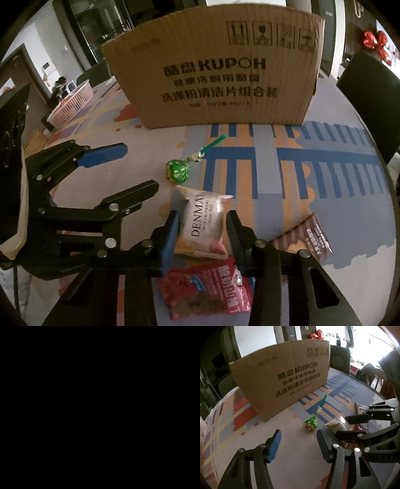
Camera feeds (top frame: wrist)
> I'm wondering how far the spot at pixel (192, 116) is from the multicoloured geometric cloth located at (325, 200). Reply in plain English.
The actual distance between the multicoloured geometric cloth located at (325, 200) and the spot at pixel (192, 116) is close to 7.4 in.
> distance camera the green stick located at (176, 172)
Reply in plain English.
Seen from the camera, the green stick located at (176, 172) lies at a depth of 5.9 in.
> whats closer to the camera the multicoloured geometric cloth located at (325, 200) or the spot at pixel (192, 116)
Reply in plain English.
Of the two, the multicoloured geometric cloth located at (325, 200) and the spot at pixel (192, 116), the one nearest the camera is the multicoloured geometric cloth located at (325, 200).
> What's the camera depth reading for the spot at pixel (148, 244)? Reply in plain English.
As far as I can tell, the spot at pixel (148, 244) is 2.9 in from the camera.
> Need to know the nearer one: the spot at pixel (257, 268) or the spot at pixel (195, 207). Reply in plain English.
From the camera's viewpoint, the closer of the spot at pixel (257, 268) and the spot at pixel (195, 207) is the spot at pixel (257, 268).
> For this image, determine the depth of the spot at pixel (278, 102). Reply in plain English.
Measured from the camera, the spot at pixel (278, 102) is 5.8 in away.
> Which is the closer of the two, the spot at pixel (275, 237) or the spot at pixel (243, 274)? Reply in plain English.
When the spot at pixel (275, 237) and the spot at pixel (243, 274) are compared by distance to the camera, the closer is the spot at pixel (243, 274).
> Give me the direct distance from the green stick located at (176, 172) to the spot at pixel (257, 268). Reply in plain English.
Taking depth into account, the green stick located at (176, 172) and the spot at pixel (257, 268) are 4.4 in apart.
